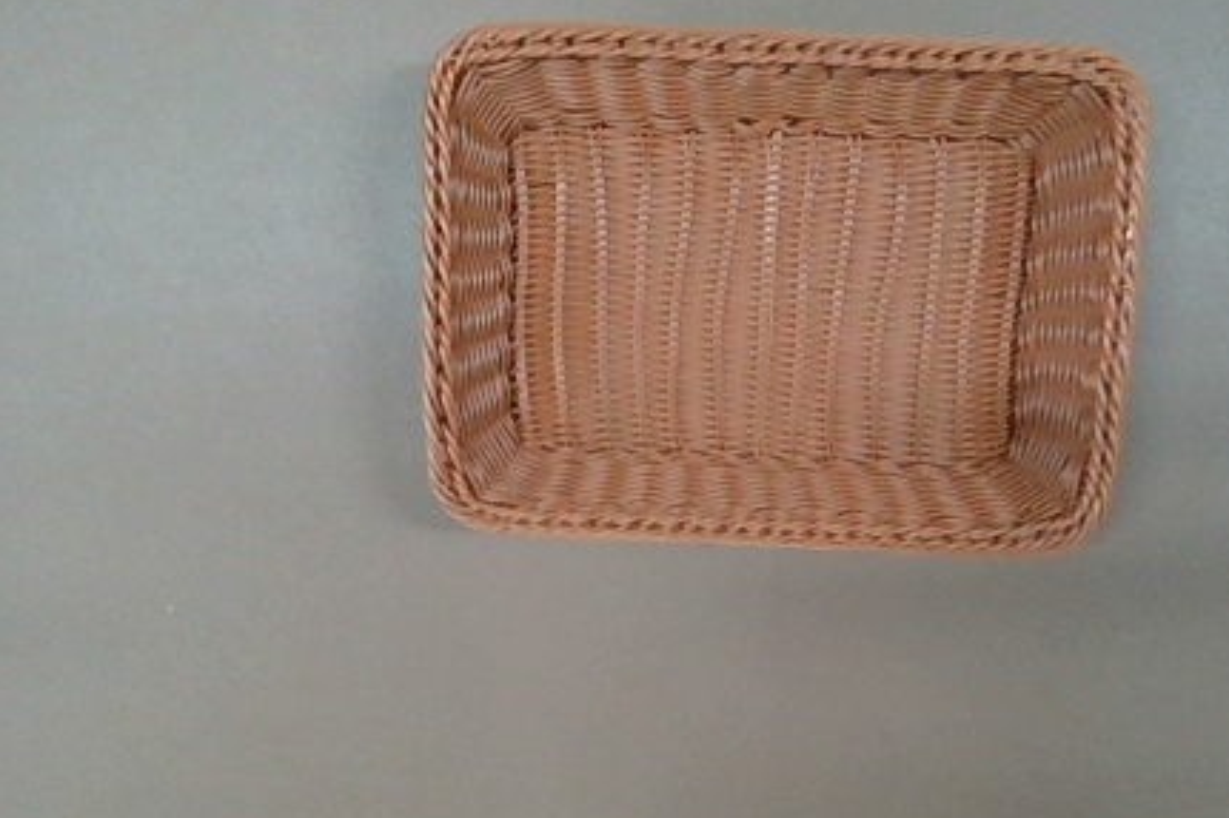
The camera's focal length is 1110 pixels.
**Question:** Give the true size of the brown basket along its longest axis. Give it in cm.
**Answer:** 34.6 cm.

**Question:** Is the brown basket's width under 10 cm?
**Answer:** No.

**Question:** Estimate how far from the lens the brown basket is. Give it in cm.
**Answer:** 59.9 cm.

